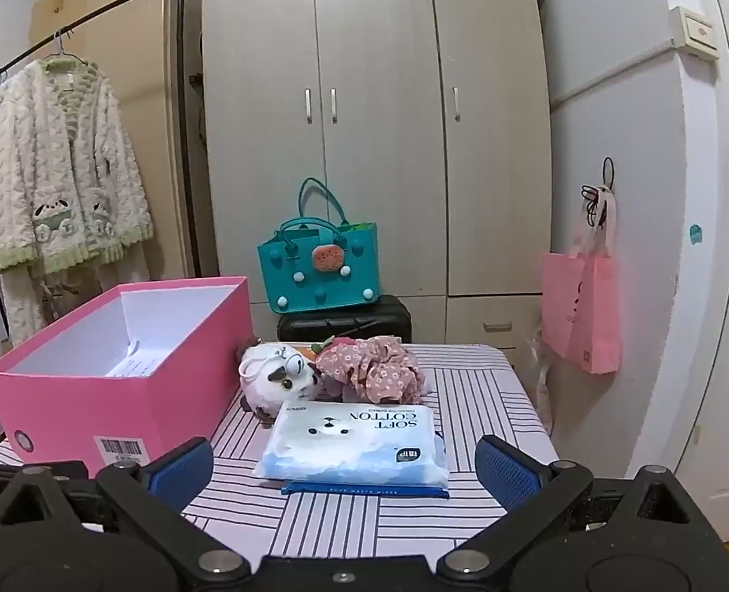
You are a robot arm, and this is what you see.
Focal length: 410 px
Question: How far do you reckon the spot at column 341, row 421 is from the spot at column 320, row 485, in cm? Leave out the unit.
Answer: 6

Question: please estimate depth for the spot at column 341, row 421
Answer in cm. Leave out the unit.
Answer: 34

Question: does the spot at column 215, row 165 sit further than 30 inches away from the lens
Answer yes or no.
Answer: yes

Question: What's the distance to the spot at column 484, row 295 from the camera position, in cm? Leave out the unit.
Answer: 125

